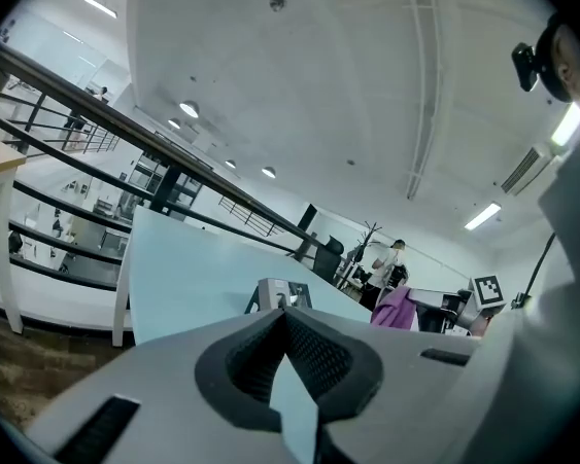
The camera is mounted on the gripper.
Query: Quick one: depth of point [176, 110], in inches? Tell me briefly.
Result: Looking through the camera, point [176, 110] is about 137.2 inches away.
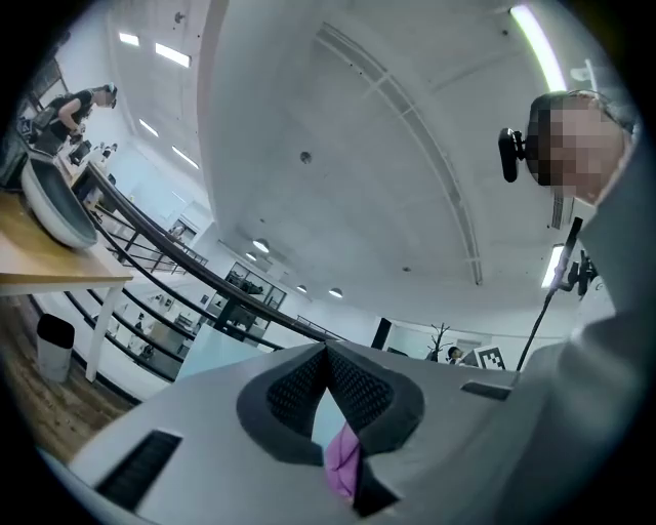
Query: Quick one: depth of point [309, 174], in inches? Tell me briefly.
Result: Looking through the camera, point [309, 174] is about 110.7 inches away.
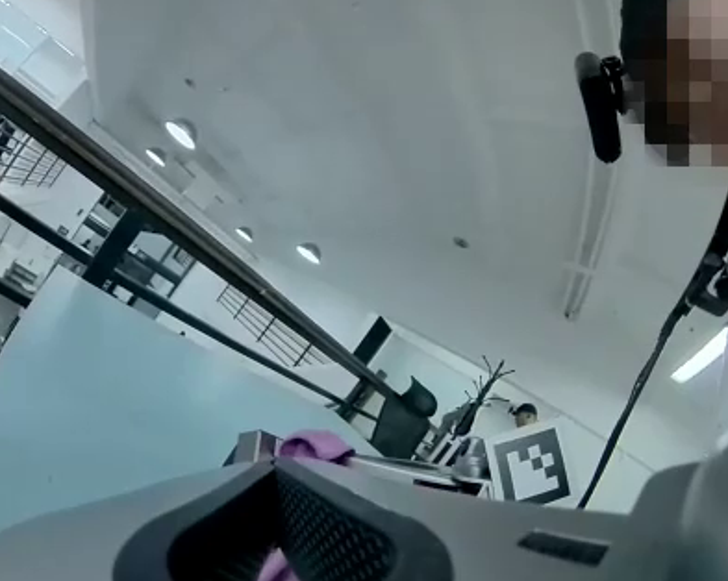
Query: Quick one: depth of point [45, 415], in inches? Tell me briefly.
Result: Looking through the camera, point [45, 415] is about 4.7 inches away.
